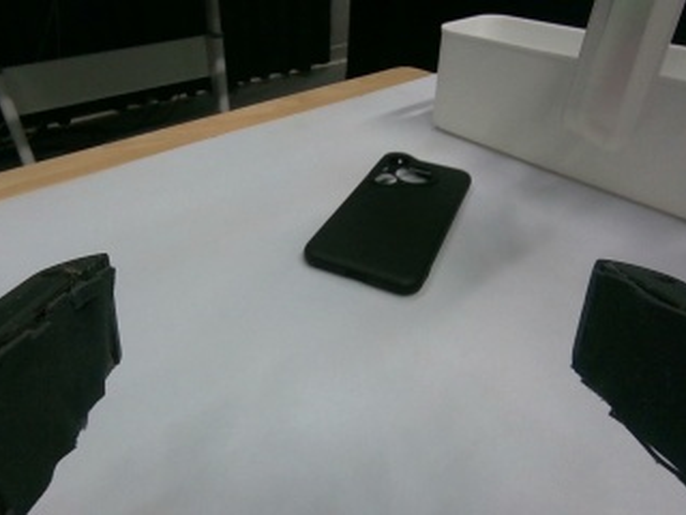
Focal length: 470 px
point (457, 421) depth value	215 mm.
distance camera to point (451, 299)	280 mm.
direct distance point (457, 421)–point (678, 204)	267 mm.
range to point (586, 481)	198 mm.
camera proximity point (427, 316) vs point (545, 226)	Point (427, 316).
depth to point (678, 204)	361 mm.
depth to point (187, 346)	237 mm.
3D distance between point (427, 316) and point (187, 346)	133 mm.
